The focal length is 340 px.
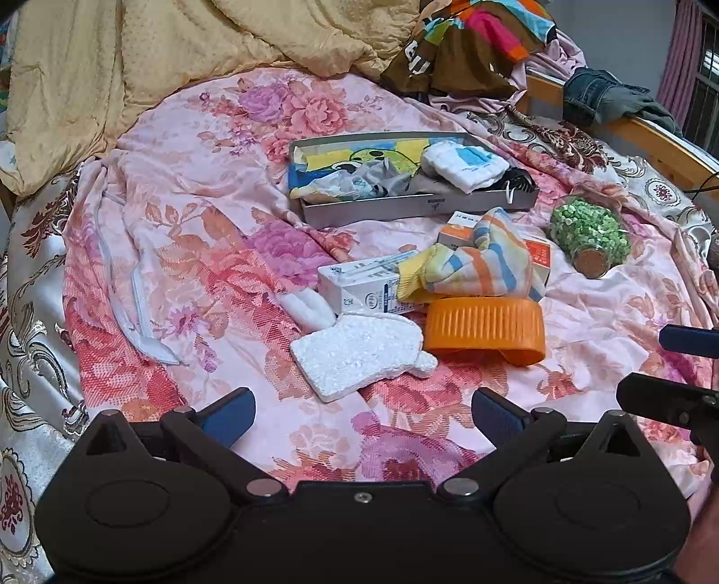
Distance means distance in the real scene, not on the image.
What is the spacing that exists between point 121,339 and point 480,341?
0.782 feet

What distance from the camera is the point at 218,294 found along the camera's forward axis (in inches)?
8.86

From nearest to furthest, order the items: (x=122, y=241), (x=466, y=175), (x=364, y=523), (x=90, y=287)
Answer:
(x=364, y=523) < (x=90, y=287) < (x=122, y=241) < (x=466, y=175)

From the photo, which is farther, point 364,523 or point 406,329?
point 406,329

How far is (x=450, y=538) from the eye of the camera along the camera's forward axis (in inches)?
1.71

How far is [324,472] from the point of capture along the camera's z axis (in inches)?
6.80

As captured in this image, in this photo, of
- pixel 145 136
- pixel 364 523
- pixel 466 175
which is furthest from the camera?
pixel 145 136

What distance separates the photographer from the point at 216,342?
198 millimetres

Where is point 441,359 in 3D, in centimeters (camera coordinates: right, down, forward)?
(5.9, 3.7, 24.9)

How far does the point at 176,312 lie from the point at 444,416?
7.68 inches

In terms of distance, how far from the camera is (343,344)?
233 mm

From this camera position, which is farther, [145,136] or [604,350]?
[145,136]

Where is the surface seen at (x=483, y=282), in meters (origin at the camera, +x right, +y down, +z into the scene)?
(0.098, -0.023, 0.262)

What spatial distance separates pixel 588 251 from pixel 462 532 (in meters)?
0.422

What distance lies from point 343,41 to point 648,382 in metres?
0.861

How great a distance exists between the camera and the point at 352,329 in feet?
0.802

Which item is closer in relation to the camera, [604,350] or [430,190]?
[604,350]

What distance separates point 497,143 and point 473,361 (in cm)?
54.0

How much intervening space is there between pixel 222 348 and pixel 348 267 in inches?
5.36

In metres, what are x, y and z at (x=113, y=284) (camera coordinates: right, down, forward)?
(-0.179, -0.018, 0.191)

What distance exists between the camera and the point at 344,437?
18.9 centimetres

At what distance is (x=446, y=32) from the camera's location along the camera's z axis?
595 millimetres

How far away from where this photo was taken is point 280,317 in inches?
9.68
